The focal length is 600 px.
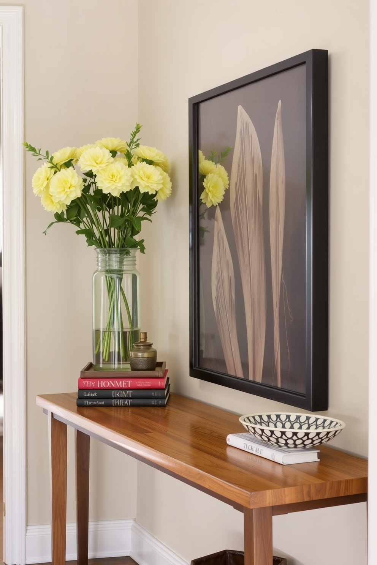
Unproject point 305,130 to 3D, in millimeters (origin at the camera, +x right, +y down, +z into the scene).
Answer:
(298, -388, 1536)

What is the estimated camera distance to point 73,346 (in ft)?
9.12

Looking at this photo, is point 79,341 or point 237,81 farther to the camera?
point 79,341

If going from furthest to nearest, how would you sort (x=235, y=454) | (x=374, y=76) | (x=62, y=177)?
(x=62, y=177) → (x=235, y=454) → (x=374, y=76)

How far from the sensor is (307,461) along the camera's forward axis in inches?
53.6

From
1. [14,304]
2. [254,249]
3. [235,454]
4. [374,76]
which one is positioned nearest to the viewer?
[374,76]

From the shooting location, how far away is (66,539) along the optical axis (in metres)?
2.76

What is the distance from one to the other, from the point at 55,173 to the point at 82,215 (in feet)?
0.60

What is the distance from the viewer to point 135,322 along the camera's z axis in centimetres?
225

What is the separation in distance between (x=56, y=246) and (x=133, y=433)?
4.38 ft

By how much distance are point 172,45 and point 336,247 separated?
132cm

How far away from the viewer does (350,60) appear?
1.44 m

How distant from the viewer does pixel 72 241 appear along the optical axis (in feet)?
9.12

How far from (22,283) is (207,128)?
1.17m

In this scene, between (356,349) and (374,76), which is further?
(356,349)

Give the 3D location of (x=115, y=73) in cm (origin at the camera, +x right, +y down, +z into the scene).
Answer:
(-34, -97, 280)

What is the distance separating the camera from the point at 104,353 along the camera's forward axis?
221cm

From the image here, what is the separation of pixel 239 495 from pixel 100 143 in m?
1.49

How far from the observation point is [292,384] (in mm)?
1620

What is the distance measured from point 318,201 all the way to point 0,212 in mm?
1784

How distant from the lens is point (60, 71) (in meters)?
2.75

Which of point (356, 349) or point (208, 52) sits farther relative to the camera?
point (208, 52)

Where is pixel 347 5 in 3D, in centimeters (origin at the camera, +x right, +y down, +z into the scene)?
(38, -67, 145)
